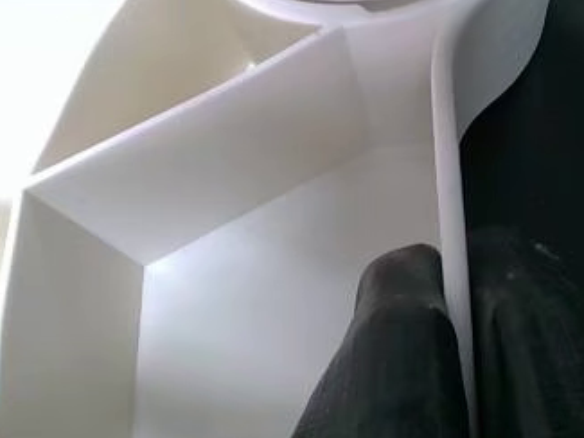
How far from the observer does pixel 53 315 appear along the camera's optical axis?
0.413 ft

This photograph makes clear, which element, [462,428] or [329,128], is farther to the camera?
[329,128]

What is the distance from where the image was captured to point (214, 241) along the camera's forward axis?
0.148 metres

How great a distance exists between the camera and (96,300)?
13.7 centimetres

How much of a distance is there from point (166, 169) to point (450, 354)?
0.074 metres

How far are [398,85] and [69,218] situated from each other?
0.201 feet

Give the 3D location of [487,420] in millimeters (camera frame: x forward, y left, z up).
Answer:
(65, -18, -19)

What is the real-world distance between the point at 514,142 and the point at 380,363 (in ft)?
0.265

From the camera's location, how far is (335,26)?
11.1 centimetres

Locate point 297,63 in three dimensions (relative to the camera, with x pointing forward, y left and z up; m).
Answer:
(0.115, -0.001, 0.024)

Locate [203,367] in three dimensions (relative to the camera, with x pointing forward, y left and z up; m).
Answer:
(0.139, 0.016, -0.027)

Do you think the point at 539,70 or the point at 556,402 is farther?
the point at 539,70

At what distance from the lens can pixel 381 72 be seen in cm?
11.9

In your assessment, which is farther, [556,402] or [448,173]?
[448,173]

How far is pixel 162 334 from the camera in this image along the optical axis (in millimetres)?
145

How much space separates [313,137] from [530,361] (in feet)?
0.253

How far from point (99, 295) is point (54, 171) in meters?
0.027

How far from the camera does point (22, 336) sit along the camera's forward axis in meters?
0.118

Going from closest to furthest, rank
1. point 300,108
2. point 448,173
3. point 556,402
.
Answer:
point 556,402, point 448,173, point 300,108

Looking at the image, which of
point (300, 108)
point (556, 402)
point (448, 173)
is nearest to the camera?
point (556, 402)

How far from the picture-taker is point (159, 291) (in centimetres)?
14.9

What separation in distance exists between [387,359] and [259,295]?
0.076 meters

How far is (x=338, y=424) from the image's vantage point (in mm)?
63
